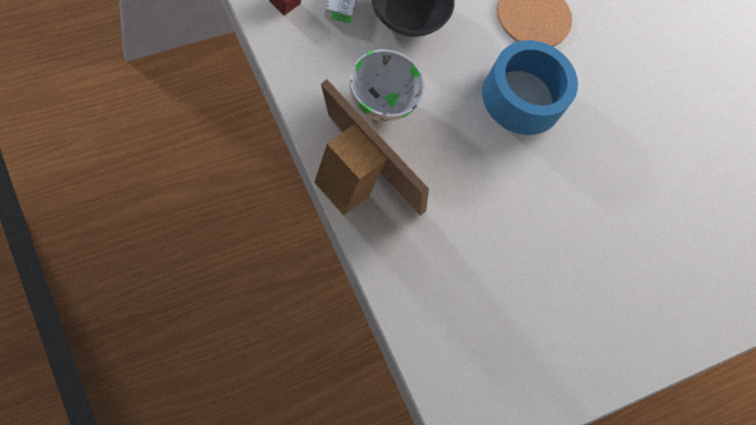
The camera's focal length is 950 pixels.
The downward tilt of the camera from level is 64°.
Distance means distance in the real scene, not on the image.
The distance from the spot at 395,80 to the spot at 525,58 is 16.3 centimetres.
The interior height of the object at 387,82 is 4.3 centimetres.
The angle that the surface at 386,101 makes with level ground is 0°.
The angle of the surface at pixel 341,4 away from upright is 90°.
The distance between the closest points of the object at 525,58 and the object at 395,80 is 8.5 centimetres.
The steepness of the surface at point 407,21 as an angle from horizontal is 0°.
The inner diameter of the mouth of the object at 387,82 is 8.2 centimetres.
